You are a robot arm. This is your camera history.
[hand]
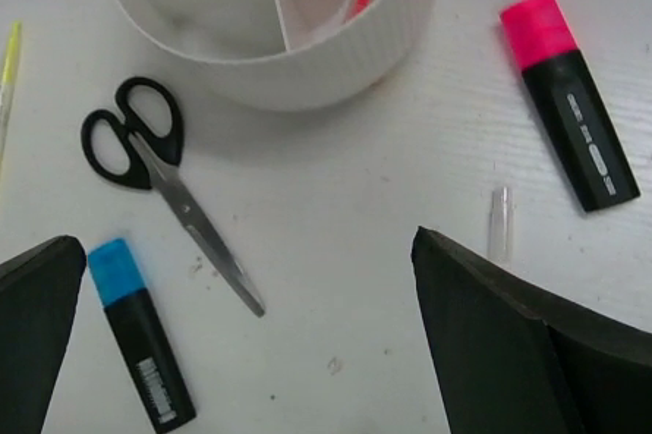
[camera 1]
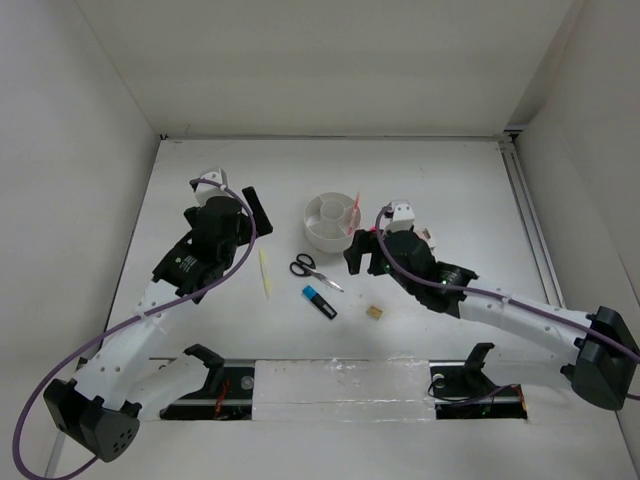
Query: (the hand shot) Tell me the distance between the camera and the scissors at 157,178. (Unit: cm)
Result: about 33.0 cm
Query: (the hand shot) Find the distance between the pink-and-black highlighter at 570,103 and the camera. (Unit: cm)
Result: about 26.2 cm
